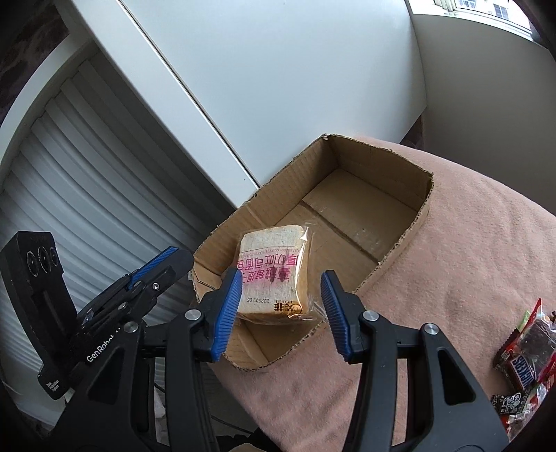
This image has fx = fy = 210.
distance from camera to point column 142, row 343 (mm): 58
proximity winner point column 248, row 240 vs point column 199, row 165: point column 199, row 165
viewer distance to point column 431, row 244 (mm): 189
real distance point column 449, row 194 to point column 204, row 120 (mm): 301
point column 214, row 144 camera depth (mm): 219
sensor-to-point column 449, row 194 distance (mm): 205
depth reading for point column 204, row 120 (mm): 199
